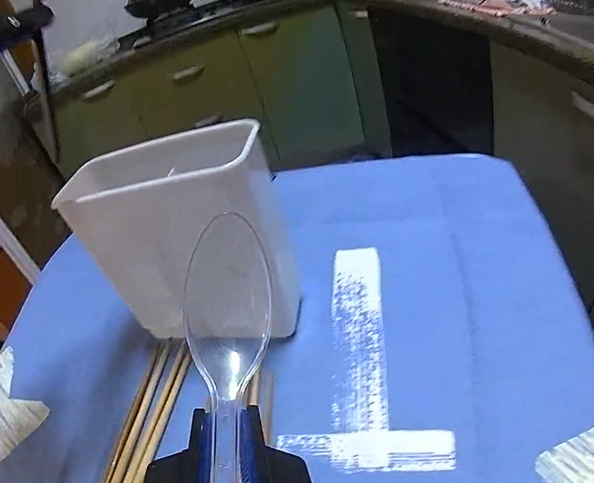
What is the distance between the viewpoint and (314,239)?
40.9 cm

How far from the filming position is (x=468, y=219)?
0.387 m

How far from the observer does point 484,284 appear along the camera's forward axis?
0.323 metres

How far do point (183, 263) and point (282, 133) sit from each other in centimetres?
154.1

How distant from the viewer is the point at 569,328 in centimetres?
27.3

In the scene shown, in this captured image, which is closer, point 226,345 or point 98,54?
point 226,345

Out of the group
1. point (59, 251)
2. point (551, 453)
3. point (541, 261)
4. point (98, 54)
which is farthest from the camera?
point (98, 54)

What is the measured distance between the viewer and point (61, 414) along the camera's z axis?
0.302 meters

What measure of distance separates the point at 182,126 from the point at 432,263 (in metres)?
1.439

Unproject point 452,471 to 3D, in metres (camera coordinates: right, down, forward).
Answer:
(0.102, 0.133, 0.216)

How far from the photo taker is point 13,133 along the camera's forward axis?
1.268 m

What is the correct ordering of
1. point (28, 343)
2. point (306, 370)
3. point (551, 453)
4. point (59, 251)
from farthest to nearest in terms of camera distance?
point (59, 251) → point (28, 343) → point (306, 370) → point (551, 453)

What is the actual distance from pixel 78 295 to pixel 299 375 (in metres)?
0.290

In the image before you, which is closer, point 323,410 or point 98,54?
point 323,410

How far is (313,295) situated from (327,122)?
4.984 ft

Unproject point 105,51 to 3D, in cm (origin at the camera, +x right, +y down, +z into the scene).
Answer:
(-75.8, -85.4, 153.0)

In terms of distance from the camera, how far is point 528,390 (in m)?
0.244

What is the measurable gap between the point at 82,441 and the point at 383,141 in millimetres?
1599

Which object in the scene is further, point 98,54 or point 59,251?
point 98,54

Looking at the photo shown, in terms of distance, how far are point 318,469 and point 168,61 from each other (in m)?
1.518

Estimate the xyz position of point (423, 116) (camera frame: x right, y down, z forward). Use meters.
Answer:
(0.401, -0.397, 1.229)

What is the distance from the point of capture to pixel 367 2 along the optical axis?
1182mm

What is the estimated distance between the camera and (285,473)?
8.3 centimetres
